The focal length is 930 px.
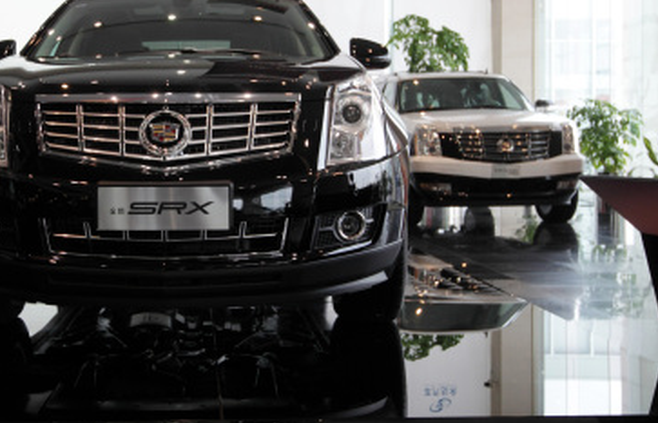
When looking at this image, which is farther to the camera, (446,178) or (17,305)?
(446,178)

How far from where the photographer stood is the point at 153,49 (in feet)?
10.9

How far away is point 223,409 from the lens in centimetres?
228

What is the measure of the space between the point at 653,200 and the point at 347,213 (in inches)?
30.8

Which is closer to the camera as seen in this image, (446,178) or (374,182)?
(374,182)

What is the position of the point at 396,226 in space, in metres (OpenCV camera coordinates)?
(0.19, 0.04, 2.73)

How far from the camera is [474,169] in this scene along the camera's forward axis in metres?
7.15

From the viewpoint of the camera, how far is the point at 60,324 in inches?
125

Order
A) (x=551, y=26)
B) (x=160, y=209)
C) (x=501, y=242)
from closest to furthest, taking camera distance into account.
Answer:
(x=160, y=209)
(x=501, y=242)
(x=551, y=26)

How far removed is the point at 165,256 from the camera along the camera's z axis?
2417 millimetres

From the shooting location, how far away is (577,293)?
15.9 feet

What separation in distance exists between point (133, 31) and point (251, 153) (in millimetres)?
1261

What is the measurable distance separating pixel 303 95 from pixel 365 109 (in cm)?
21

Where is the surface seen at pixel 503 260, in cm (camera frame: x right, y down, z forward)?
(111, 31, 607)

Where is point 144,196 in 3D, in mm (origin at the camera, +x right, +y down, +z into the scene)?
(-483, -38, 2395)

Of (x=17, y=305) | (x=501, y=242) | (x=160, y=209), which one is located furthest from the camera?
(x=501, y=242)

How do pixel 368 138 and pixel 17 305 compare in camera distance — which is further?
pixel 17 305

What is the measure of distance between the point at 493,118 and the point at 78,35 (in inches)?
178

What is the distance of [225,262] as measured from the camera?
243 centimetres

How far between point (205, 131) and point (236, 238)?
1.00 ft

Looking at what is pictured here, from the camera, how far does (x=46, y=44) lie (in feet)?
11.1

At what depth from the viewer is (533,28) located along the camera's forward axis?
15158 millimetres

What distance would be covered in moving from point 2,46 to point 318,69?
1.48m
